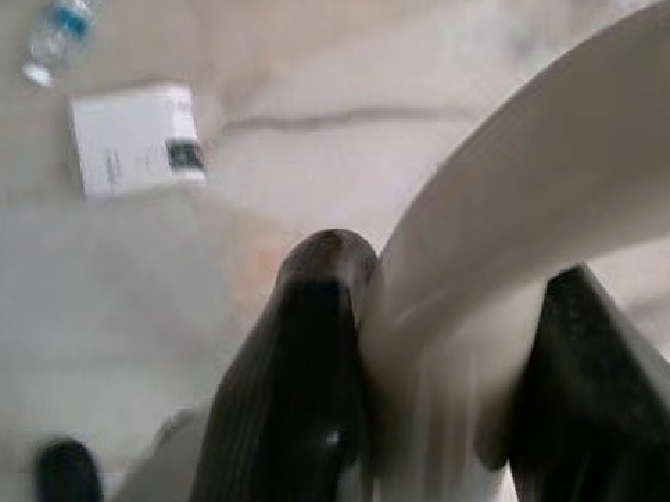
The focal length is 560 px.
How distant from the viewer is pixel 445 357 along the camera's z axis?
6.1cm

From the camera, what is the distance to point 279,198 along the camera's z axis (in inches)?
26.52

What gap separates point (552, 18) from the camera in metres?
0.698

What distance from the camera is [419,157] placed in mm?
674

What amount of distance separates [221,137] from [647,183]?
2.148ft

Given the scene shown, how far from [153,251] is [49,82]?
0.266 metres

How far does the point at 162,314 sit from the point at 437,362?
0.655 metres

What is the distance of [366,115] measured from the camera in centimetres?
67.8

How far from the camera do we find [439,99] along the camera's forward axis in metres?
0.680

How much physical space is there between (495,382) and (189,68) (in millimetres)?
704

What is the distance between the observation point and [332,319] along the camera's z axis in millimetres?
66

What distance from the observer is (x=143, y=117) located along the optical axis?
66.0 centimetres

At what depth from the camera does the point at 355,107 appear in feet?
2.226

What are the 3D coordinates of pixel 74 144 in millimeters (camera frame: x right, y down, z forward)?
(-322, -131, 692)

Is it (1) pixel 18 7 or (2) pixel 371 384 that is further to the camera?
(1) pixel 18 7

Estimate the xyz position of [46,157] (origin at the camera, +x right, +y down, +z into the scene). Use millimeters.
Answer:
(-357, -116, 694)

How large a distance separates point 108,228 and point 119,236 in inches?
0.68

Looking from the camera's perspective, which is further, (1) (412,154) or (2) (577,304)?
(1) (412,154)

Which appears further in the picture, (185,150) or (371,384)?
(185,150)

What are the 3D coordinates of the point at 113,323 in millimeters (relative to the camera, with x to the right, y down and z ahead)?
(-265, 87, 680)

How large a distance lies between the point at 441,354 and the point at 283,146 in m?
0.635
